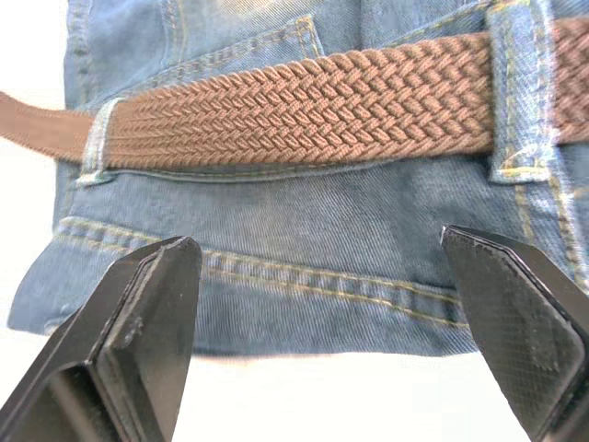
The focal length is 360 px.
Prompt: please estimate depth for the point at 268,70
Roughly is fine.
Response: ~11 cm

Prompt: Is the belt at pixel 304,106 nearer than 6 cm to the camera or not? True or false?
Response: false

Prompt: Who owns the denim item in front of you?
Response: I can't tell from the photo who owns it.

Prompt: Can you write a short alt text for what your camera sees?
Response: A brown braided belt runs through the loops of a blue denim garment on a white surface, with two dark gripper fingers in the foreground.

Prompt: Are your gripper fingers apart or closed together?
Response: Apart

